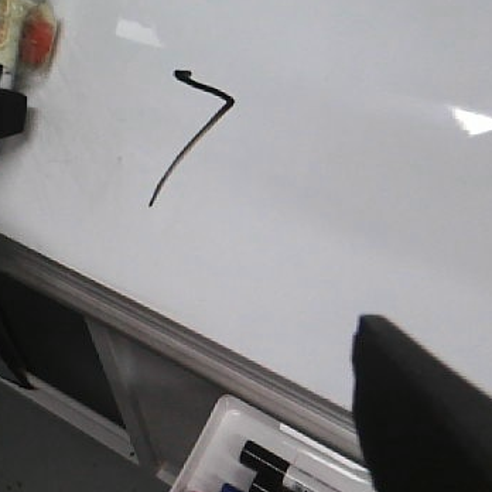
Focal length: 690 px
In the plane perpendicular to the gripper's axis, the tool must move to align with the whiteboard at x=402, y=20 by 9 centimeters to the right and 4 centimeters up.
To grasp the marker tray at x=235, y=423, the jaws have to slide right.
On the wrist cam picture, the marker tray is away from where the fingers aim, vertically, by 24 centimeters down.
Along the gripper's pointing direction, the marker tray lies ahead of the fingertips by 28 centimeters.
